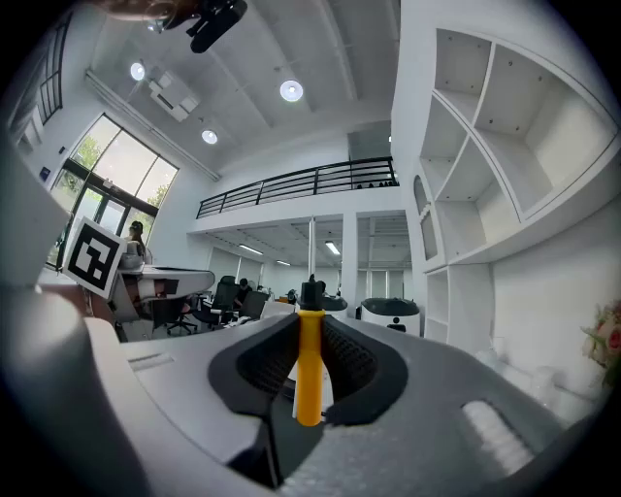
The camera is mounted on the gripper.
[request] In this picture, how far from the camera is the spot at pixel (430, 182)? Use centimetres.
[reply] 60
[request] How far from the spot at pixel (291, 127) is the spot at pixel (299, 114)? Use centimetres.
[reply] 46
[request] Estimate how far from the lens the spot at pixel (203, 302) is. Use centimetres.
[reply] 211
